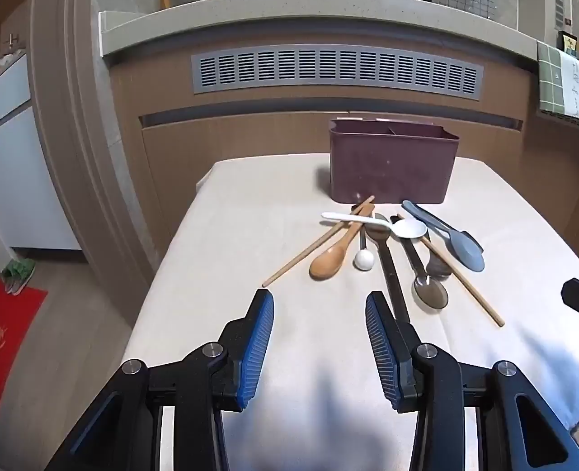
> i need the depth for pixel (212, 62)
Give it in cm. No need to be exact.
44 centimetres or so.
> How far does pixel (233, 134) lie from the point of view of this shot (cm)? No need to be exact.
I'd estimate 53 centimetres.
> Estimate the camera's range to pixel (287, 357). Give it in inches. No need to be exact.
8 inches, roughly.
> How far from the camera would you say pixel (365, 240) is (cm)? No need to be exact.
Close to 32 centimetres.
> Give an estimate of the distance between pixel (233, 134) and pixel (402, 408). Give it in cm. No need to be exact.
Just about 55 centimetres.
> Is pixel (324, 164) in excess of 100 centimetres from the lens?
No
